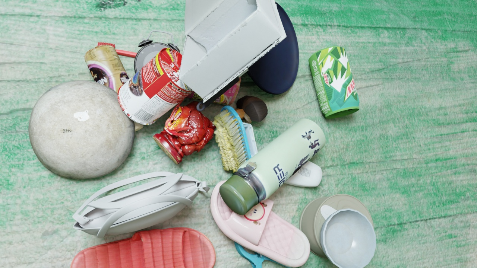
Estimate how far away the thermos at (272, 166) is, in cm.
63.8
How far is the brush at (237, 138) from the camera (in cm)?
65.2
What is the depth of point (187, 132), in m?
0.590
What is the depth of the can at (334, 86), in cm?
75.9
